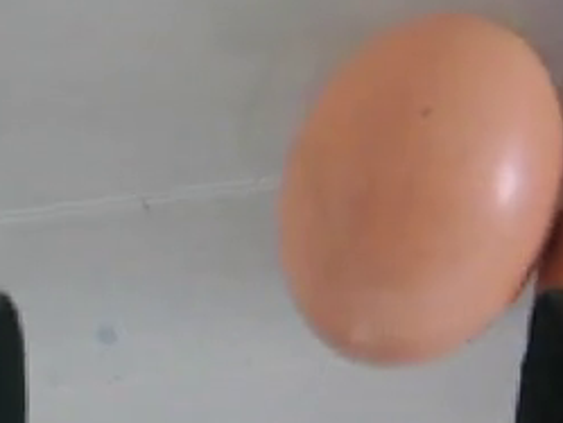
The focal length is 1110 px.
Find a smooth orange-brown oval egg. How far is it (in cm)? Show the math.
Location: (426, 166)
Edge pixels: (347, 353), (493, 24)
Span in pixels = √((493 − 347)² + (353 − 24)²) = 360 px
Actual span ≈ 5.5 cm
Depth = focal length × actual span ÷ span in pixels = 1110 × 5.5 ÷ 360 = 17.0 cm
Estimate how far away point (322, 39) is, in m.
0.202
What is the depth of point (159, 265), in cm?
22.1
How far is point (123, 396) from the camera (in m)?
0.231
